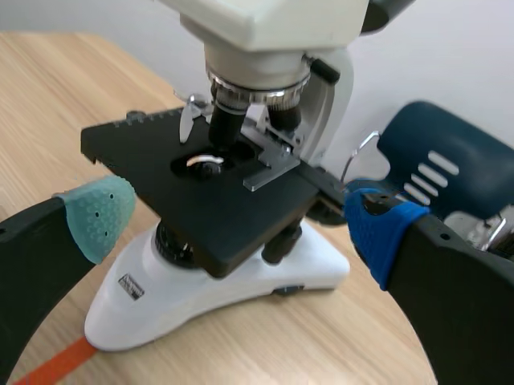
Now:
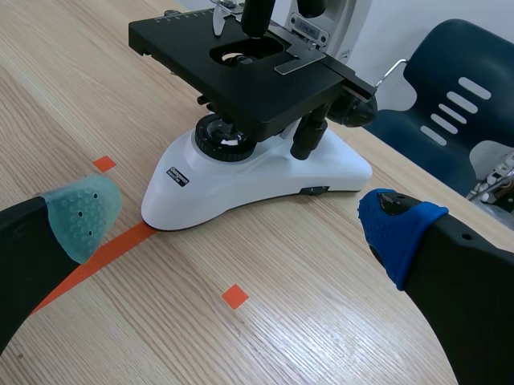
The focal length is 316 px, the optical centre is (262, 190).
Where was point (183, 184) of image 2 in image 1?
[137, 296]
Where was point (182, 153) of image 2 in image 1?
[139, 257]
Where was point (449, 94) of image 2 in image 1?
[420, 167]
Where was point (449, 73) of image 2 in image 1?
[419, 148]
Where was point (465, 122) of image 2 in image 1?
[436, 194]
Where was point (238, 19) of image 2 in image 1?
[208, 121]
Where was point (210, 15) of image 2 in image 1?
[178, 117]
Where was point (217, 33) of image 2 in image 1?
[182, 139]
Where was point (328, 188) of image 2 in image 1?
[303, 287]
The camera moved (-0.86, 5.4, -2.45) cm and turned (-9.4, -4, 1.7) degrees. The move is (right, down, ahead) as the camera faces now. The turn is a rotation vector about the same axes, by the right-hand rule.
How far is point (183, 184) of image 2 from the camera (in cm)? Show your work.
Same point in image 1: (137, 296)
Lens distortion: small
With the camera's turn undone = (137, 296) rotated by (9.4, 4, -1.7) degrees = (169, 242)
Parallax in y = 242 − 184 = 58 px
Pixels from centre = 242 − 190 = 52 px
Depth = (focal length × move down − pixels from centre × move ahead) ÷ parallax = (316 × 5.4 − 52 × (-2.45)) ÷ 58 = (1706.4 − (-127.4)) ÷ 58 = 1833.8 ÷ 58 = 31.6 cm
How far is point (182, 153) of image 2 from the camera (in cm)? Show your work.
Same point in image 1: (139, 257)
Lens distortion: small
With the camera's turn undone = (139, 257) rotated by (9.4, 4, -1.7) degrees = (167, 206)
Parallax in y = 206 − 153 = 53 px
Pixels from centre = 206 − 190 = 16 px
Depth = (focal length × move down − pixels from centre × move ahead) ÷ parallax = (316 × 5.4 − 16 × (-2.45)) ÷ 53 = (1706.4 − (-39.2)) ÷ 53 = 1745.6 ÷ 53 = 32.9 cm
